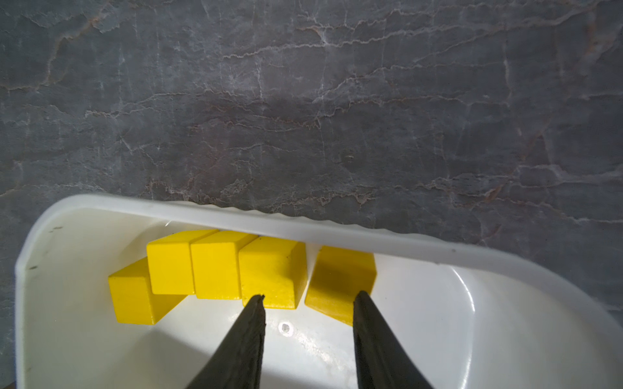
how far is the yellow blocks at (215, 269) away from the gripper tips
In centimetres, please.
about 6.0 cm
